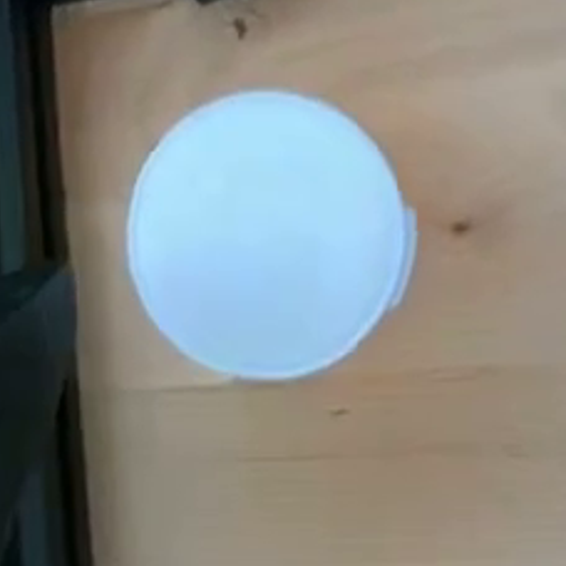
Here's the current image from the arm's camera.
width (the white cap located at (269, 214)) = 1.7 inches.
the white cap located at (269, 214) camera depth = 4.9 inches.
